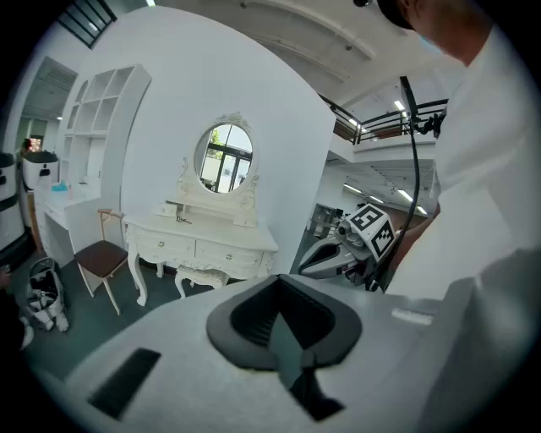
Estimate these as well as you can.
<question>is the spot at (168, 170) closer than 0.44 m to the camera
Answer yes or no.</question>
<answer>no</answer>
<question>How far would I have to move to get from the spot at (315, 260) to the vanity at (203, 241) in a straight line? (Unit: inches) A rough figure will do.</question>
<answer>27 in</answer>
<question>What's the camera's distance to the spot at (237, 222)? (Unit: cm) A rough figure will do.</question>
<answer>102 cm</answer>
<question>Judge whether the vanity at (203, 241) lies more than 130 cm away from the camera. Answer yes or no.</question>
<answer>no</answer>
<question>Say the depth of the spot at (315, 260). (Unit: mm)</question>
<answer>244 mm</answer>
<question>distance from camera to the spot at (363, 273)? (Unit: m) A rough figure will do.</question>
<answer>0.21 m</answer>
